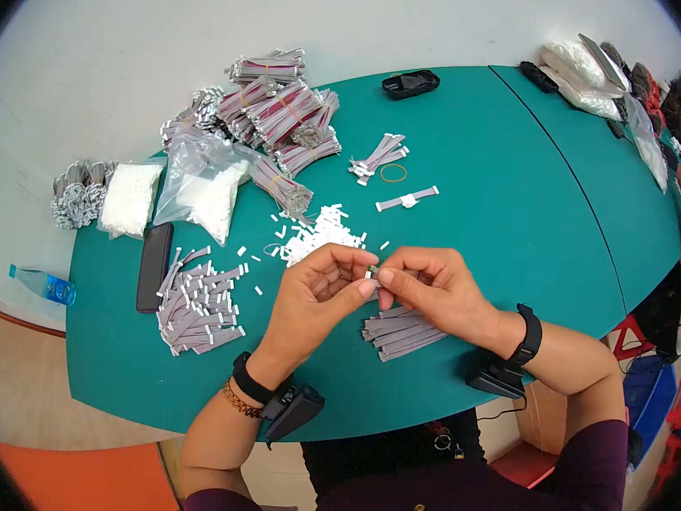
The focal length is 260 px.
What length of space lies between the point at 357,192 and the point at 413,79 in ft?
0.90

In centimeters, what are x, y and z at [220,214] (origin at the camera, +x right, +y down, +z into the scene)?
(-17.6, -5.9, 35.2)

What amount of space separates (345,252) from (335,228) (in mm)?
116

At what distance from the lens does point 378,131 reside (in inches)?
15.18

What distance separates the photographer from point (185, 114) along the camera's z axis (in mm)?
399

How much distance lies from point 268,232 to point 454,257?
252mm

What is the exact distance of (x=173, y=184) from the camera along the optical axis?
32.5cm

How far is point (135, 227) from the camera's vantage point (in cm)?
38.5

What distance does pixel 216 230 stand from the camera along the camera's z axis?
14.18 inches

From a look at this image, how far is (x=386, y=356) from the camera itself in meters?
0.28

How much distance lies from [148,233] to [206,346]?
0.28 m

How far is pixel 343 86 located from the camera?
1.472 feet

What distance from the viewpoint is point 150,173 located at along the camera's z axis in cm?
39.7

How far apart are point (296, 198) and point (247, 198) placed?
101 mm

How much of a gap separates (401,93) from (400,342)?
417 millimetres

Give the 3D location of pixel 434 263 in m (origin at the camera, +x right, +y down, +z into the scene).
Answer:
(0.080, 0.007, 0.213)

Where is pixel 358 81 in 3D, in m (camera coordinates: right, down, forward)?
(0.037, -0.353, 0.447)

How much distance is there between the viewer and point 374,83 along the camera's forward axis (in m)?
0.44
